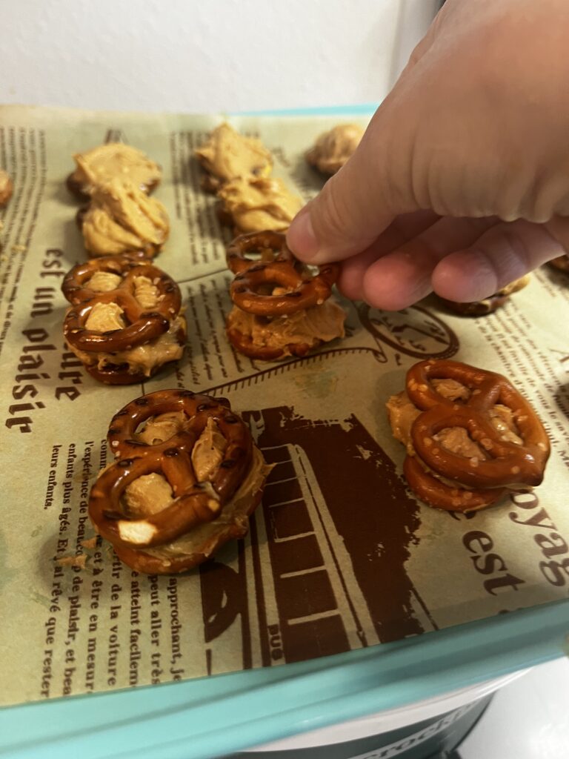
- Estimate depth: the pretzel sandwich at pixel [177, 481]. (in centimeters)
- 19.4cm
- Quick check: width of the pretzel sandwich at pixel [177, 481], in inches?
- 1.7in
